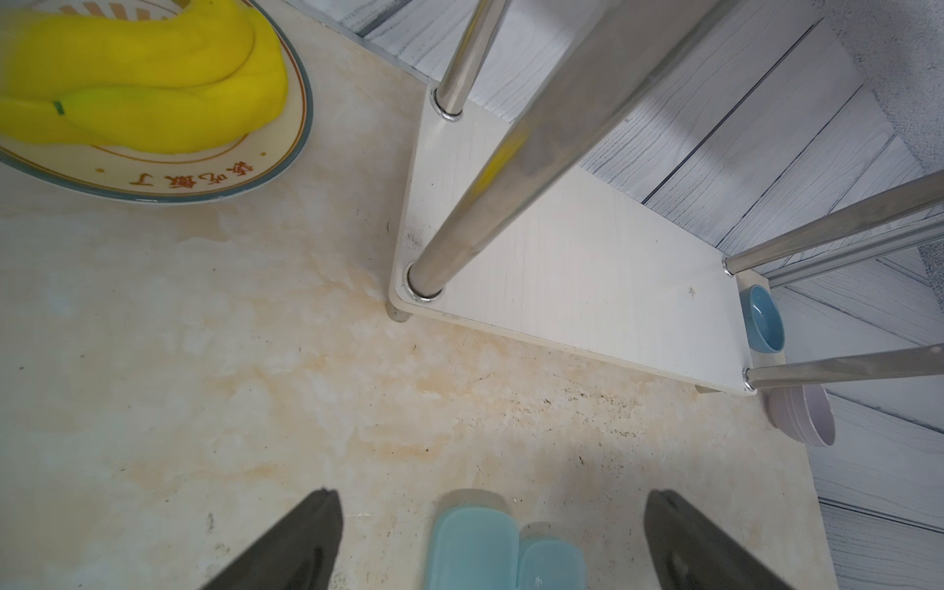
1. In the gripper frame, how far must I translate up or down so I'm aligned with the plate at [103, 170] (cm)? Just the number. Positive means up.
7.0
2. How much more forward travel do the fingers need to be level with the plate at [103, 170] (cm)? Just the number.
15.2
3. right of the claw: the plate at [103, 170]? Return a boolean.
False
